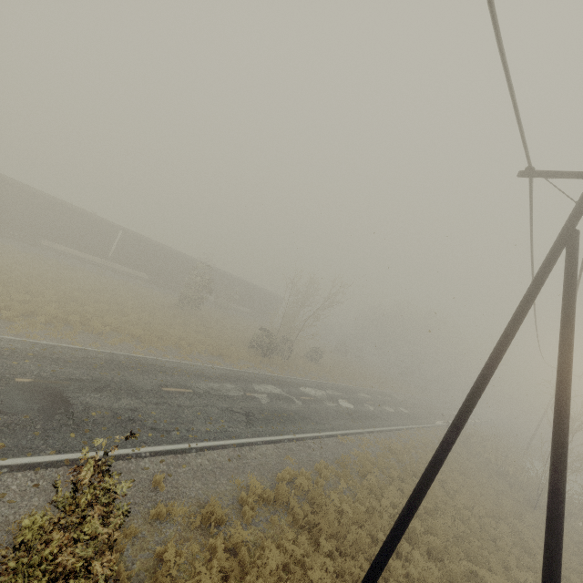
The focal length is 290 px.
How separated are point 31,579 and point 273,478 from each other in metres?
8.94

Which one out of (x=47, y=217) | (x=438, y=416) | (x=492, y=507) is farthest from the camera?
(x=438, y=416)

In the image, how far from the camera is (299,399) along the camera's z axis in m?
20.0

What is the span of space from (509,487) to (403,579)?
21.0 m

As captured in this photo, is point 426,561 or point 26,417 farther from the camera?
point 426,561

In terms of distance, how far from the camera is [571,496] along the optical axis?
62.3 ft

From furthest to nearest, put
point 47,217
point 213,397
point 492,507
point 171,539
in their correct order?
point 47,217
point 492,507
point 213,397
point 171,539

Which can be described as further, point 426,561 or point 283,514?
point 426,561

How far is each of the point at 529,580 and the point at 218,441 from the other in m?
13.9

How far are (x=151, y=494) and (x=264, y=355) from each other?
19.2 metres

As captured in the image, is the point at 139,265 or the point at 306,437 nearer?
the point at 306,437

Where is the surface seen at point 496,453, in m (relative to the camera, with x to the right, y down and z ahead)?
(17.82, 14.02, 25.28)

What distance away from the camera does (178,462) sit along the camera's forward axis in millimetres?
9648

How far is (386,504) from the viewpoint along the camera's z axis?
486 inches

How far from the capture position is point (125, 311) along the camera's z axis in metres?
21.5

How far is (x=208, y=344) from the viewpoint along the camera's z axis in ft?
77.7

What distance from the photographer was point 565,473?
539cm

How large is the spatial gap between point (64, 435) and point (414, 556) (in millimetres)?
11983

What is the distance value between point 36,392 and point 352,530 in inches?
440

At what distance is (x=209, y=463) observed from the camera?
1030 centimetres

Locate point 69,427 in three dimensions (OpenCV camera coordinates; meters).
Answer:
(-6.63, 4.07, 8.72)
